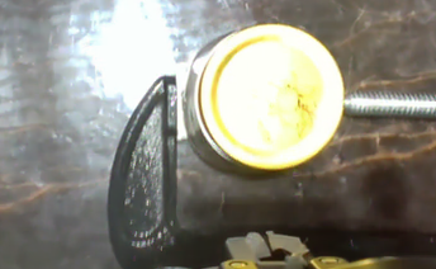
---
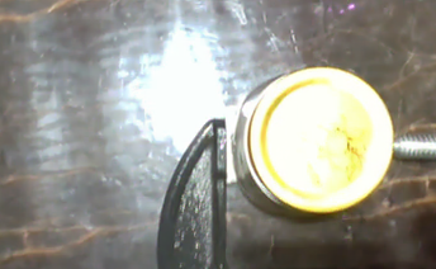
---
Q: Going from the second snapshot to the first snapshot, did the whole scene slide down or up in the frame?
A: Up
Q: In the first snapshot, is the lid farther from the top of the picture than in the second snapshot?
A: No
